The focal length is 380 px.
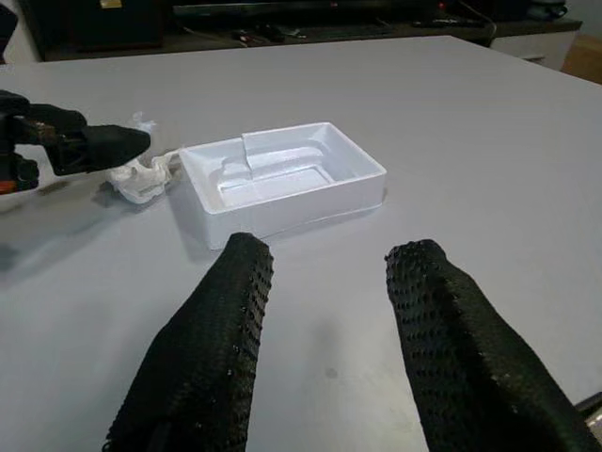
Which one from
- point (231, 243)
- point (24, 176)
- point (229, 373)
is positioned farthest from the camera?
point (24, 176)

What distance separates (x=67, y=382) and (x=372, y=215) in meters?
0.21

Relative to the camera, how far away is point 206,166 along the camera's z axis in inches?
12.32

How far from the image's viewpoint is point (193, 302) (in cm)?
6.8

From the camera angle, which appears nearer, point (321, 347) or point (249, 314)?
point (249, 314)

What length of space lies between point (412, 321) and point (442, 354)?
0.59 inches

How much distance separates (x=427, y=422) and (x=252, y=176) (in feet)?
0.90

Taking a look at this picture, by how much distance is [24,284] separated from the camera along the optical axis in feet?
0.74

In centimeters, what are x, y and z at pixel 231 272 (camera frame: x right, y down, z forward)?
(-1.4, 1.0, 7.5)

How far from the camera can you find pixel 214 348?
6.1 centimetres

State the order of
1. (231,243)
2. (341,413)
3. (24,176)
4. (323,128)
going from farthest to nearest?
(323,128)
(24,176)
(341,413)
(231,243)

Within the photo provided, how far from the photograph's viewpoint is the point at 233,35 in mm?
1150

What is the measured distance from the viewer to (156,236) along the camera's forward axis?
262mm

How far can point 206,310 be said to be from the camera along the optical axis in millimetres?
66

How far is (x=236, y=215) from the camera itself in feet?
0.82

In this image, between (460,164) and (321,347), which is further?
(460,164)

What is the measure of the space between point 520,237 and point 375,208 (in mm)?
105

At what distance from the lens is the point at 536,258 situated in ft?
0.84

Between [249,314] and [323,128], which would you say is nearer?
[249,314]

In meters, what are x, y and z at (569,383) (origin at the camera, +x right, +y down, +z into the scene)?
(0.130, 0.079, 0.185)

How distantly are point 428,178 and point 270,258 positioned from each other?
27.2 centimetres

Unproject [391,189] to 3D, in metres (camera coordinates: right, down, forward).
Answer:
(0.076, -0.026, 0.319)
